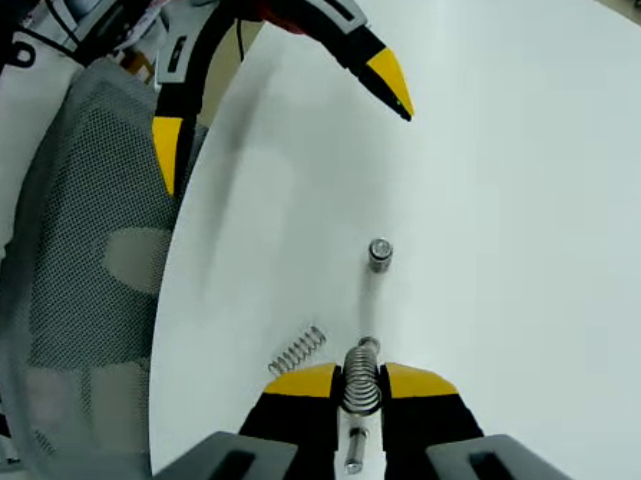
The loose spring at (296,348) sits 9.3 in from the camera.
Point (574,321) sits 7.7 in from the camera.
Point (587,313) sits 7.6 in from the camera.
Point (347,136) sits 11.0 in from the camera.
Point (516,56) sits 10.7 in from the camera.
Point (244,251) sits 10.5 in from the camera.
